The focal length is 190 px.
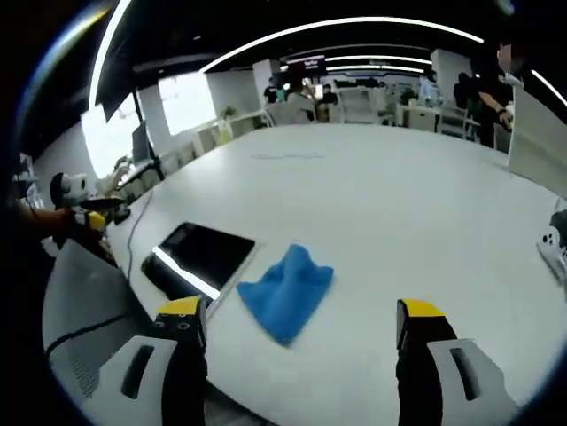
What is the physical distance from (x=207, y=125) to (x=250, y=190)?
4893mm

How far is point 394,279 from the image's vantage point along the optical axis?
0.20 m

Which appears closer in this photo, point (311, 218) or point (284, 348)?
point (284, 348)

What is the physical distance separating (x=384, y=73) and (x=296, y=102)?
194.6 cm

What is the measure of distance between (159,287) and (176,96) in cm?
531.3

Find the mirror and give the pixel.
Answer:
[202,257]

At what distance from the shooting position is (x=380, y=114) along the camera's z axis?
5.571 feet

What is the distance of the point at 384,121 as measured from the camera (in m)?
1.80

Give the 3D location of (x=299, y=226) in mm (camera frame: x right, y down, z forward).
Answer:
(10, 16, 316)

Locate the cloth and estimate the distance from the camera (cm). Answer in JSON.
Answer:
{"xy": [285, 291], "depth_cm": 19.7}

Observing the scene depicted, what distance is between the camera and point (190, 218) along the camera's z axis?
400 mm

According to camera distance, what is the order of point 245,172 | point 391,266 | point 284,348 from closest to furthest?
1. point 284,348
2. point 391,266
3. point 245,172

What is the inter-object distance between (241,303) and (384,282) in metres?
0.18

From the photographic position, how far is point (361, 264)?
0.23m

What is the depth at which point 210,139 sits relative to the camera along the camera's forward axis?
3.94 meters

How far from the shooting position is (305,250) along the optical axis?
23.9 cm

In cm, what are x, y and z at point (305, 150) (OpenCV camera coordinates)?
(4.4, -24.6, 65.8)

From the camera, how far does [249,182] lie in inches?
19.84

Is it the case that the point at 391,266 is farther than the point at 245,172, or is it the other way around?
the point at 245,172
